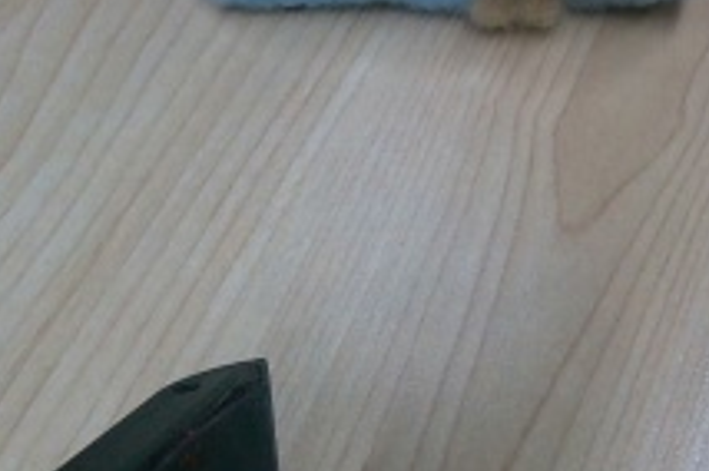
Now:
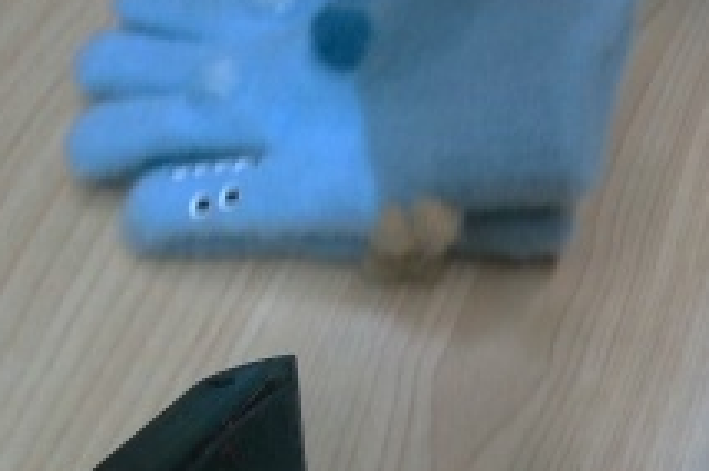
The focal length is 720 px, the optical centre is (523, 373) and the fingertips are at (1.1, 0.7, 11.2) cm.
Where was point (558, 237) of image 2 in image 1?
out of view
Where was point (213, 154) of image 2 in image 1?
out of view
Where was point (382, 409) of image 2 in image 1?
[499, 159]
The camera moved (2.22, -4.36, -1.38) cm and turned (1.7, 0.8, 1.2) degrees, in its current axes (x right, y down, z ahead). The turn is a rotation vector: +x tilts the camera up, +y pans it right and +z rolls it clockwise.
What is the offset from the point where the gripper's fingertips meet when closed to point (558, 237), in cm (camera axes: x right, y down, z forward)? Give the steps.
Match in image 1: out of view, so can't triangulate
Depth: about 15.4 cm
Right of the camera = (x - centre x) * depth / focal length = (558 - 523) * 15.4 / 720 = 0.7 cm
Down from the camera = (y - centre y) * depth / focal length = (237 - 373) * 15.4 / 720 = -2.9 cm
From the fingertips = (right, down, depth) - fingertips = (0.7, -2.9, 15.4) - (1.1, 0.7, 11.2) = (-0.4, -3.6, 4.2) cm
Would closing now pinch that exact spot? no
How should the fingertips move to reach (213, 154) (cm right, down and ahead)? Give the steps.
Match in image 1: out of view, so can't triangulate
Depth: about 16.2 cm
Right of the camera = (x - centre x) * depth / focal length = (213 - 523) * 16.2 / 720 = -7.0 cm
Down from the camera = (y - centre y) * depth / focal length = (154 - 373) * 16.2 / 720 = -4.9 cm
From the fingertips = (right, down, depth) - fingertips = (-7.0, -4.9, 16.2) - (1.1, 0.7, 11.2) = (-8.1, -5.6, 5.0) cm
Would closing now pinch that exact spot? no
